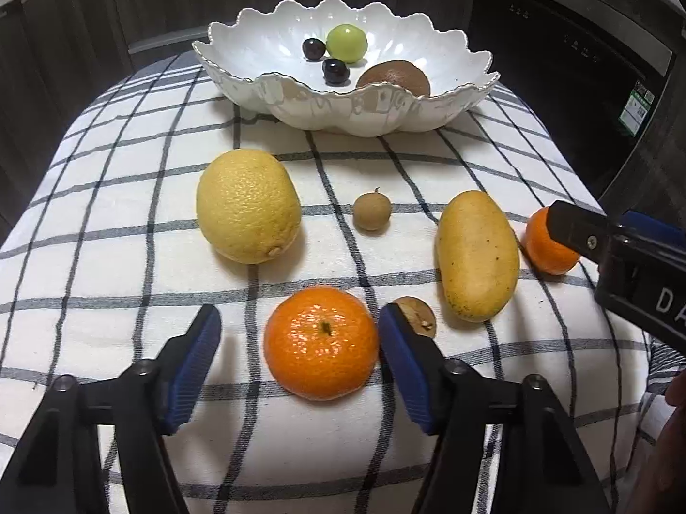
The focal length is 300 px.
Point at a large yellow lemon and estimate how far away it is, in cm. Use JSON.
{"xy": [248, 205], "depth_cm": 12.9}
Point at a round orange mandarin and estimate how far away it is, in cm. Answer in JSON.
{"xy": [321, 342], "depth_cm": 10.1}
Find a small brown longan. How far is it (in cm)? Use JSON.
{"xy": [419, 315], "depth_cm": 11.9}
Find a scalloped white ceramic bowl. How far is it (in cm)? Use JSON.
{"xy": [351, 112], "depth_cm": 17.3}
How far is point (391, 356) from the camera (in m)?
0.097
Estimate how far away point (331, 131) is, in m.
0.225
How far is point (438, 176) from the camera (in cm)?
20.5
